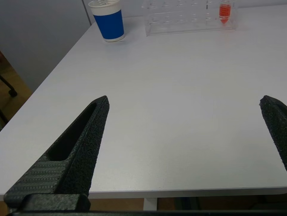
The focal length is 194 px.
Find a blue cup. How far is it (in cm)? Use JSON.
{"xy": [108, 19], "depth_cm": 48.4}
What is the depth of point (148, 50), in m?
0.47
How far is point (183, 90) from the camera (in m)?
0.34
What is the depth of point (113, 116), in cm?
30.7
